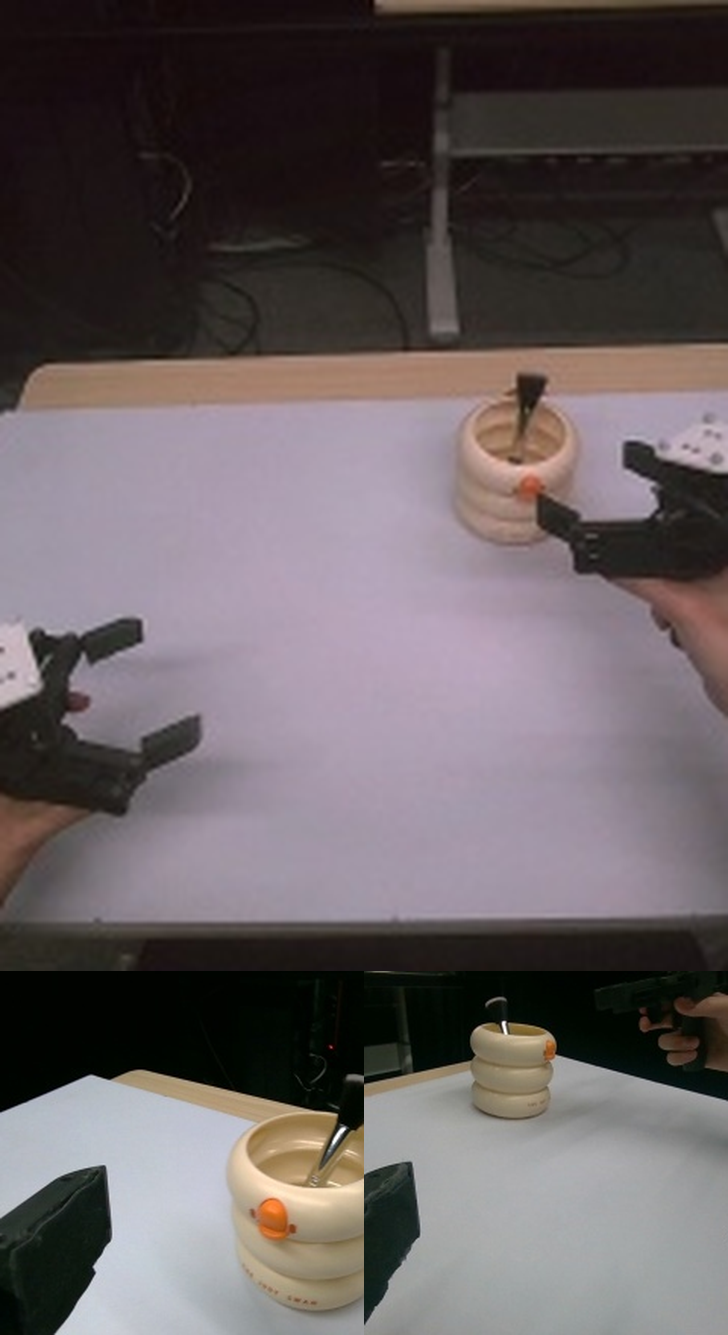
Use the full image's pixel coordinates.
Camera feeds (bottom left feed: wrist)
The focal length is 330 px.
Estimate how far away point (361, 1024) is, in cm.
148.0
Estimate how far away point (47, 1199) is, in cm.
6.9
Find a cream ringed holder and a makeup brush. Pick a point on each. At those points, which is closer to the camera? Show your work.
Cream ringed holder: at (314, 1205), depth ~ 15.6 cm
Makeup brush: at (351, 1126), depth ~ 19.8 cm
Depths: 15.6 < 19.8
Closer to the camera: cream ringed holder
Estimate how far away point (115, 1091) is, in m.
0.536
